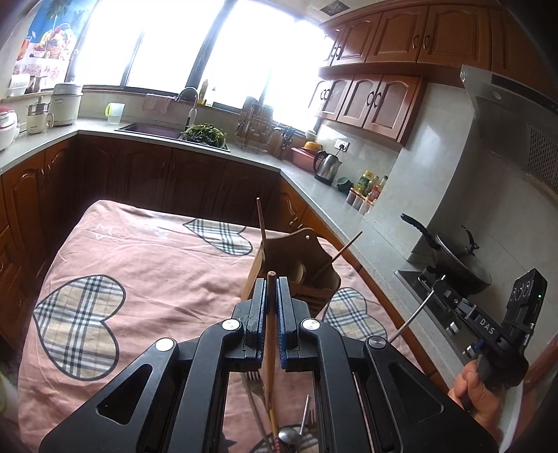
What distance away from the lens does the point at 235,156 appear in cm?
129.5

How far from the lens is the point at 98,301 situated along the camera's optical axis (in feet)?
0.876

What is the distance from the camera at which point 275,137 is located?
168.9 centimetres

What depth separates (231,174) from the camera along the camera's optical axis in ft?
4.429

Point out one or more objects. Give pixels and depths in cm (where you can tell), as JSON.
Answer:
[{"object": "brown wooden utensil holder", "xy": [296, 258], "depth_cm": 38.8}, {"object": "long wooden chopstick", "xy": [271, 313]}, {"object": "metal spoon", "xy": [289, 435]}]

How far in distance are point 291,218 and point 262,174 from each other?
1.328 ft

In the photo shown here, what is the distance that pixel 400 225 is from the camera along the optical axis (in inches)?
34.92

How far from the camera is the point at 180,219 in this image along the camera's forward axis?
1.900 feet

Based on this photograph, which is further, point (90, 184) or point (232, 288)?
point (90, 184)

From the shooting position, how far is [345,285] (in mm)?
577

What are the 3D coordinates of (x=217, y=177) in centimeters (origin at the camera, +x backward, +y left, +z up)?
(-133.6, 33.1, 33.0)

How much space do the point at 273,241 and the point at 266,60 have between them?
202.3cm

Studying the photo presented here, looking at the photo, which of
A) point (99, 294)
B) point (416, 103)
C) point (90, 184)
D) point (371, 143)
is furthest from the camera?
point (371, 143)

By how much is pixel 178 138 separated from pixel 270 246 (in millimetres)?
1324

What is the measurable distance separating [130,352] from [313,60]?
224.9 centimetres

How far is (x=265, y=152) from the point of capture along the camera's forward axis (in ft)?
5.708

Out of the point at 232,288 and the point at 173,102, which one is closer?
the point at 232,288

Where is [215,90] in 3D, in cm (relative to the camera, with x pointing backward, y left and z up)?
(-155.5, 46.3, 120.4)
